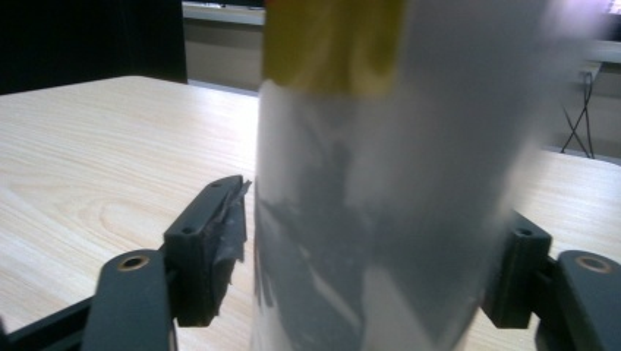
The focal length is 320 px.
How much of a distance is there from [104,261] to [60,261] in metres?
0.025

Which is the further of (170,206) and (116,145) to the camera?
(116,145)

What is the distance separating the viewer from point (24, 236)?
0.204 metres

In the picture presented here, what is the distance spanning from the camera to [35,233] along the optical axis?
20.7 centimetres

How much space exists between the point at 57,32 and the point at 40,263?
3.255ft

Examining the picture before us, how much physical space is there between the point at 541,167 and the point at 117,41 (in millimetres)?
1176

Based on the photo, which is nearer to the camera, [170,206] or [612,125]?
[170,206]

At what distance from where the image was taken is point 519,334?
16.7 centimetres

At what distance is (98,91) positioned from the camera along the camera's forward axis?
510mm

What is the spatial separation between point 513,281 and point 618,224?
0.302 meters

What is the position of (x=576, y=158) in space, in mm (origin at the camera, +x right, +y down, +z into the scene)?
(346, -22, 410)

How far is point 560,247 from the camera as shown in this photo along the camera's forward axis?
0.237 metres

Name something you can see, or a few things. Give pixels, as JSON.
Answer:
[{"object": "pouch", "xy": [381, 182]}]

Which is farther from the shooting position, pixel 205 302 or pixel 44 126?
pixel 44 126

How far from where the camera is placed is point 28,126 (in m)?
0.363

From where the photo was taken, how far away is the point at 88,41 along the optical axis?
0.947m

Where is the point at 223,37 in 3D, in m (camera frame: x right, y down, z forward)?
(-0.417, -0.668, 1.532)

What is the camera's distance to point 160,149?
335 mm
